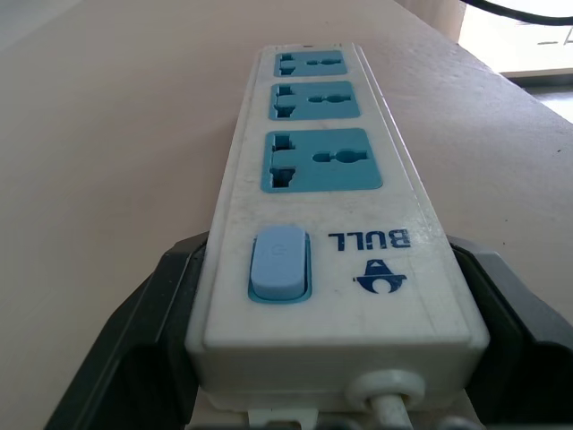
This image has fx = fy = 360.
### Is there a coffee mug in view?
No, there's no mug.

### The point at (312, 146) nearer to the lens than the point at (428, 334)?
No.

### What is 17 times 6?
17 times 6 is 102.

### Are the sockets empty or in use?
The sockets are empty, with nothing plugged into them.

### I want to know how far the point at (260, 236) is from the point at (281, 136). Report lengths in inches. Roughly is fine.
2

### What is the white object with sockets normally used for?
It is used to power several electrical devices from one wall outlet.

### Can you measure the pale blue switch located at (279, 262) to the point at (252, 125), in inches? Roughly is fine.
3

